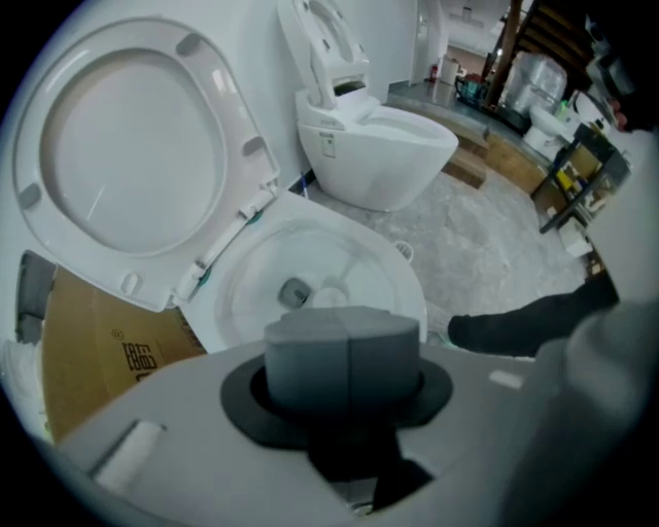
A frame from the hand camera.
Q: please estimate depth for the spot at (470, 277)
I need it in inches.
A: about 23.4 inches
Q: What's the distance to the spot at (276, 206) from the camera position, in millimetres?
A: about 322 millimetres
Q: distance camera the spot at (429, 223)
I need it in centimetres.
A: about 72.5 centimetres
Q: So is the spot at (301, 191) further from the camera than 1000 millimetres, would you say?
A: no
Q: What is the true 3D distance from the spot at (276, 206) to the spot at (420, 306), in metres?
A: about 0.337 metres
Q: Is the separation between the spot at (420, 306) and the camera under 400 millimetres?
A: yes
